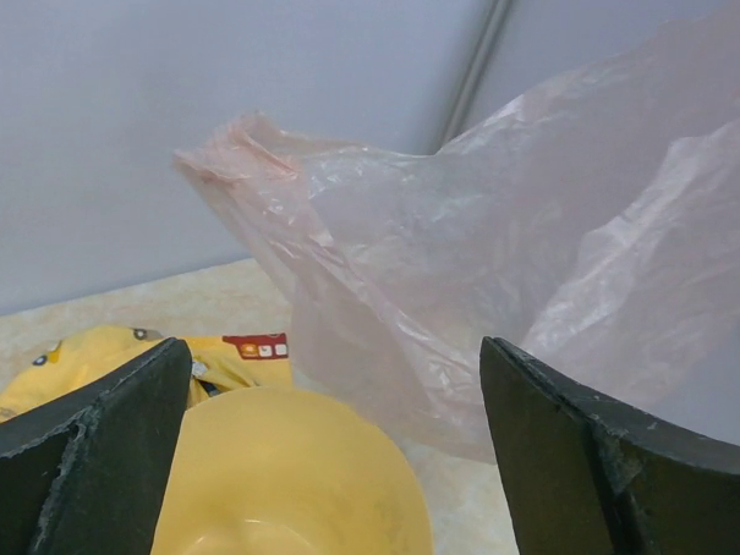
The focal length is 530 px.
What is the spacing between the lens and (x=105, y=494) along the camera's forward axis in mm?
92

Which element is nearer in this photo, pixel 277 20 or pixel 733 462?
pixel 733 462

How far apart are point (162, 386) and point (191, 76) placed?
24.52 inches

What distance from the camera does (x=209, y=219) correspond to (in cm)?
82.1

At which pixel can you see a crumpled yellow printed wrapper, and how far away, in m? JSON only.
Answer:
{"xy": [82, 363], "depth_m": 0.647}

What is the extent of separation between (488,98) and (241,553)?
776 mm

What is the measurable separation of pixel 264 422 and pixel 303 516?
172 millimetres

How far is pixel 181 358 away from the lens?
0.134 metres

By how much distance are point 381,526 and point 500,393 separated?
1.346 feet

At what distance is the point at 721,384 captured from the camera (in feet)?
2.354

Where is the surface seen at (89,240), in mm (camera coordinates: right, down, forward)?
(-397, -53, 720)

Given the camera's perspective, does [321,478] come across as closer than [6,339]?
Yes

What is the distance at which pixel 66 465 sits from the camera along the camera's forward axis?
0.256 feet

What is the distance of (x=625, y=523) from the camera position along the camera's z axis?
77 millimetres

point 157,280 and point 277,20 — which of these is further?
point 157,280

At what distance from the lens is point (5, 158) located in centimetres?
58.4

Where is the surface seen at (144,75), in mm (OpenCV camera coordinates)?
(-270, -242, 614)

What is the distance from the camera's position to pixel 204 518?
0.565 m
